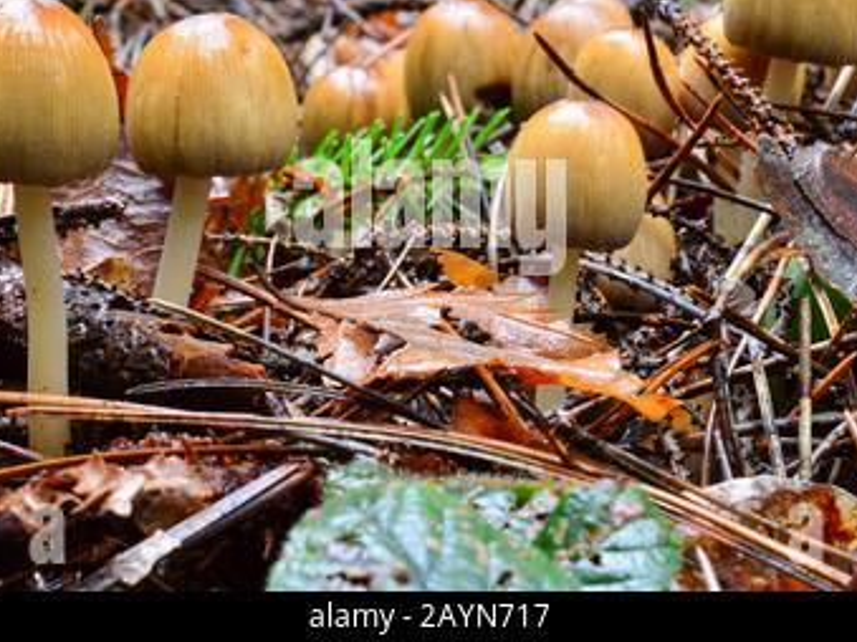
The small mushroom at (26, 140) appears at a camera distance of 226mm.
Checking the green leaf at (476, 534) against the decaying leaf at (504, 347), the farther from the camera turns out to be the decaying leaf.
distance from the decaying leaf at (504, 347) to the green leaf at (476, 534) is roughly 55mm
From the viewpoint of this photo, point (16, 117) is 225mm away.
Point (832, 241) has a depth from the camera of 266mm.
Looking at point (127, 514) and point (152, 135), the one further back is point (152, 135).
